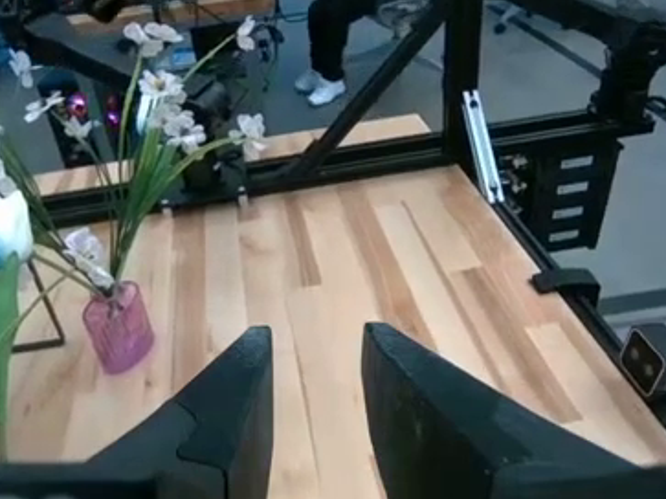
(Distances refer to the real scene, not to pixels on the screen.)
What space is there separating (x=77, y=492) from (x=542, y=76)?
142.66 inches

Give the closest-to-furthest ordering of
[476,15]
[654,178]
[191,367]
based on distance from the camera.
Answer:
[191,367] → [476,15] → [654,178]

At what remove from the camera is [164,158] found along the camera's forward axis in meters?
0.510

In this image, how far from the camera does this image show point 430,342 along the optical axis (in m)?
0.592

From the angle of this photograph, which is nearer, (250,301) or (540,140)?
(250,301)

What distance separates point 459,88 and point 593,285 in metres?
0.321

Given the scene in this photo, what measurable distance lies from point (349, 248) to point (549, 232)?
1.281ft

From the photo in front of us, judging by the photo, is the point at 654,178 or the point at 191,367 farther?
the point at 654,178

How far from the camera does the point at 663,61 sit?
823 millimetres

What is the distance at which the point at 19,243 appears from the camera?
0.339m

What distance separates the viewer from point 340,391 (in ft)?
1.795

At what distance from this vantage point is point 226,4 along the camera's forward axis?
188.1 centimetres

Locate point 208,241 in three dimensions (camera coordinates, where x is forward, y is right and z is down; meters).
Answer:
(0.756, -0.163, -0.010)

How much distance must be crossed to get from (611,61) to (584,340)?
1.513 ft

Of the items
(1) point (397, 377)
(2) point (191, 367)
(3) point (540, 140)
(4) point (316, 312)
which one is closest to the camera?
(1) point (397, 377)

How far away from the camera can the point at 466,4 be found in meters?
0.745

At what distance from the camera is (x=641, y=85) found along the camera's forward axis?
862 mm

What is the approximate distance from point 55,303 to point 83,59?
31.4 centimetres

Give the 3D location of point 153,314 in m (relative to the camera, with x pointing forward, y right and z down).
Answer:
(0.647, -0.202, 0.073)

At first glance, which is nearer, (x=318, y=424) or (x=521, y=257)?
(x=318, y=424)

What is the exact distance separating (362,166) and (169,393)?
1.459 feet

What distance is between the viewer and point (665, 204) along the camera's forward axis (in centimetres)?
233.9

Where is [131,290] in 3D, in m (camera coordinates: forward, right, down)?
(0.571, -0.201, 0.041)
